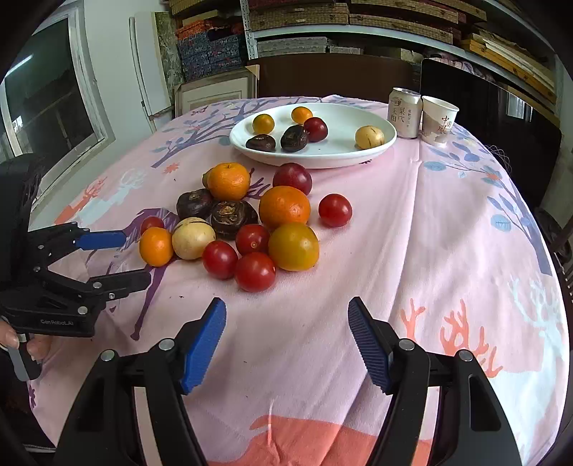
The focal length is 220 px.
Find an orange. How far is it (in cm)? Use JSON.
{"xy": [283, 204], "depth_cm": 17.7}
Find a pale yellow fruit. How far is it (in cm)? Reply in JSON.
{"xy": [193, 233], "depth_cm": 17.3}
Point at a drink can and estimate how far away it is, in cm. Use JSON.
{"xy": [404, 102], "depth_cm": 27.9}
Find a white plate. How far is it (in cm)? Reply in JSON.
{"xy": [315, 157], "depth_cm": 22.0}
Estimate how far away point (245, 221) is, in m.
0.196
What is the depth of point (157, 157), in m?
0.366
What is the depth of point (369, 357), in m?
0.082
